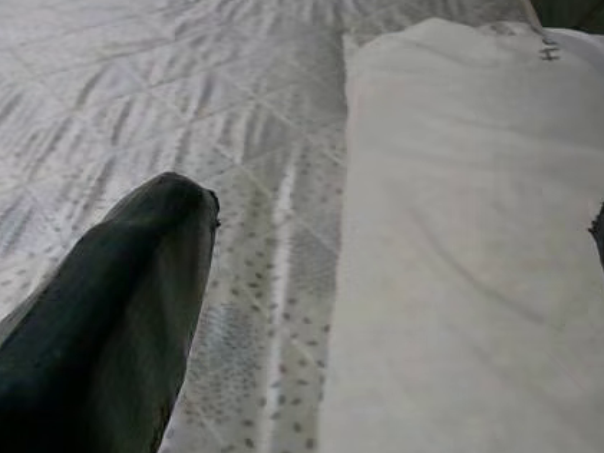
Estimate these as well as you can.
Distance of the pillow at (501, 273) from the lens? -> 367 mm.
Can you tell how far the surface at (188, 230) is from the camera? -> 89 mm.
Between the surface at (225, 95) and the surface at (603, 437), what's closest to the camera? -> The surface at (603, 437).
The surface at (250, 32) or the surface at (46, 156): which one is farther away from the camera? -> The surface at (250, 32).
